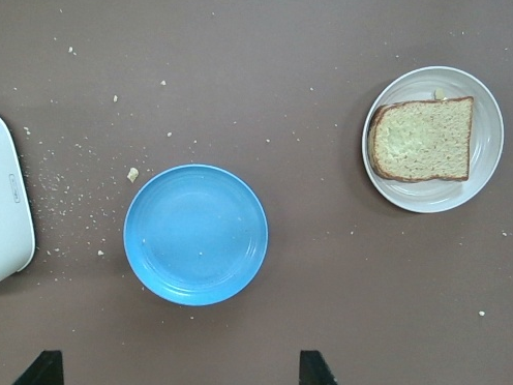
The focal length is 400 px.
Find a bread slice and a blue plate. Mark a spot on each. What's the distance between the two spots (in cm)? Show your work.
Bread slice: pixel (419, 140), depth: about 54.3 cm
Blue plate: pixel (197, 239), depth: about 57.1 cm
Offset across the image: about 33.4 cm
Depth offset = 57.1 - 54.3 = 2.8 cm
Distance = sqrt(offset across the image^2 + depth offset^2) = sqrt(33.4^2 + 2.8^2) = 33.5 cm
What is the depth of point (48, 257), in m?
0.57
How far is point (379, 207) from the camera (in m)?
0.58
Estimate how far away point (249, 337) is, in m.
0.60
